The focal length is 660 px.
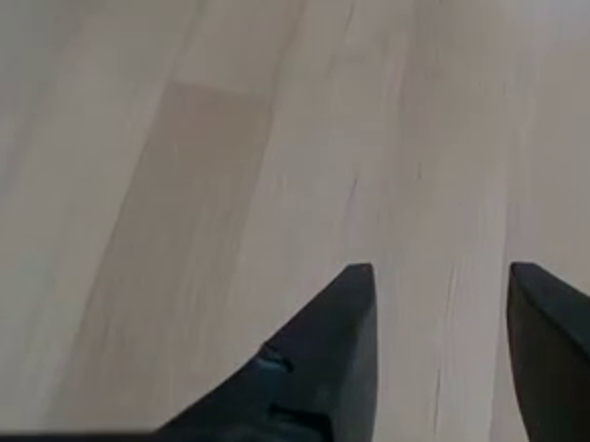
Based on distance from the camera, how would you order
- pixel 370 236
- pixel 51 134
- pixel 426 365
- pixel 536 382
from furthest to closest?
1. pixel 51 134
2. pixel 370 236
3. pixel 426 365
4. pixel 536 382

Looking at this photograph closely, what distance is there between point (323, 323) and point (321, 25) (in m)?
0.223

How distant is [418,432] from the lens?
0.211m

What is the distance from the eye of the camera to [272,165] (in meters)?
0.255

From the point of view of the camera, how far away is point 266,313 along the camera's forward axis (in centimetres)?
23.1

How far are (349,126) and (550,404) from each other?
187 millimetres

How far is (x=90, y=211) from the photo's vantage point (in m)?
0.253

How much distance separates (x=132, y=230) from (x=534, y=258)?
14.6cm

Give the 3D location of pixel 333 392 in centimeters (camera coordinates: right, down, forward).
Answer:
(0.4, 1.7, 6.6)

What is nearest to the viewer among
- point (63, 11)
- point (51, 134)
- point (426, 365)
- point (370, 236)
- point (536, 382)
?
point (536, 382)

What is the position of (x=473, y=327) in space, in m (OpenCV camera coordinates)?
(0.061, 0.036, 0.223)

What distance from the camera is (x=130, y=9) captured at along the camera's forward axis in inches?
11.53

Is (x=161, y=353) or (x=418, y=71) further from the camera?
(x=418, y=71)

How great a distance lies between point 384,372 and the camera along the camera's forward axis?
22.0 cm

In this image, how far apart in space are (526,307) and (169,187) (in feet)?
0.601

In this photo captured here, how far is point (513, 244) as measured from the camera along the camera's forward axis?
0.235 metres

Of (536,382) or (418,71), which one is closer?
(536,382)

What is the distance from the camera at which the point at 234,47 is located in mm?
280

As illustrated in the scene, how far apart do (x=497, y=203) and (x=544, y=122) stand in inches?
1.69

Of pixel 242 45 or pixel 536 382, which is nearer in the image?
pixel 536 382

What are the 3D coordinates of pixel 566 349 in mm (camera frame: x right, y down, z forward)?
(33, 16, 77)

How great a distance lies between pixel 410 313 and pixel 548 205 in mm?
68

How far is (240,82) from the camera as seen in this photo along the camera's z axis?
27.3 cm
